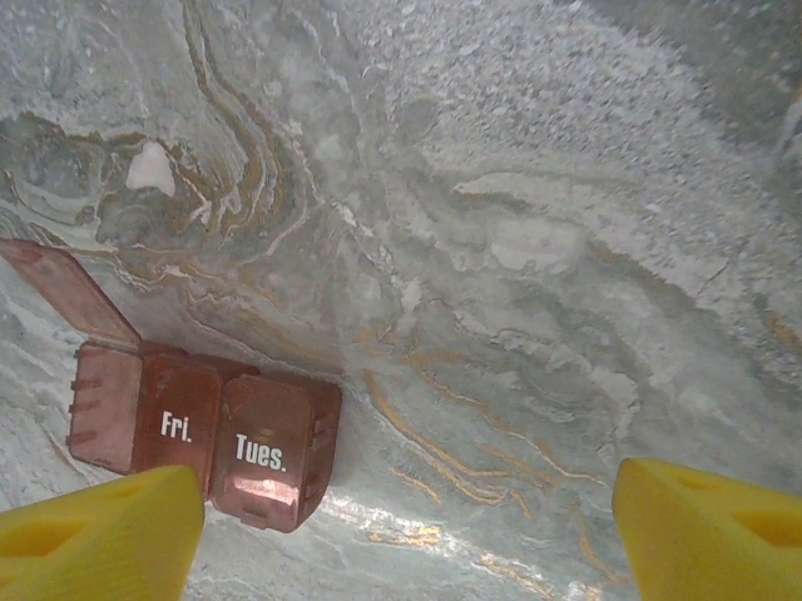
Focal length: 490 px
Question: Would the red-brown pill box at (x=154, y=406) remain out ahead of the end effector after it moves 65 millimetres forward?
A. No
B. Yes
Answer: A. No

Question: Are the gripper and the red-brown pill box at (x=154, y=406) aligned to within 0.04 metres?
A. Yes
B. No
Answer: B. No

